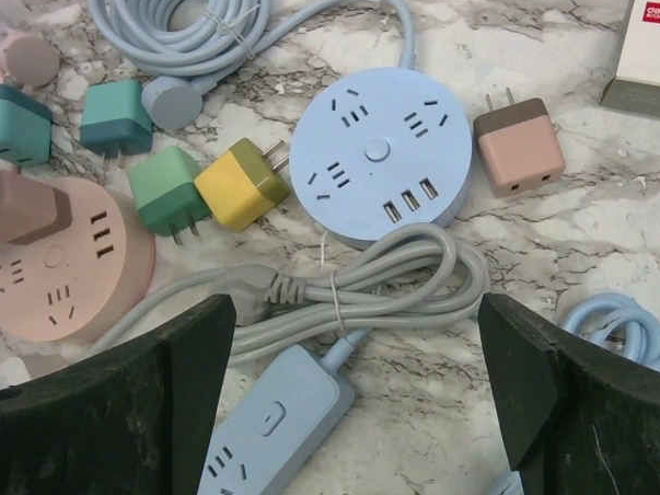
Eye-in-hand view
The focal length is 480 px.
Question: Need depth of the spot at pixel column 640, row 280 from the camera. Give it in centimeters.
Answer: 24.3 centimeters

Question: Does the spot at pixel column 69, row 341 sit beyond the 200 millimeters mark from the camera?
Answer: yep

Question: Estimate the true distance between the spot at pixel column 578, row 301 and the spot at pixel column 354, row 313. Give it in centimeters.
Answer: 12.5 centimeters

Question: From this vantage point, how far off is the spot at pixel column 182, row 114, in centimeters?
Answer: 33.9 centimeters

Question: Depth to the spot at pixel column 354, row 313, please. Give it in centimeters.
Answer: 25.5 centimeters

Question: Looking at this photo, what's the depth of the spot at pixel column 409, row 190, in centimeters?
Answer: 26.3 centimeters

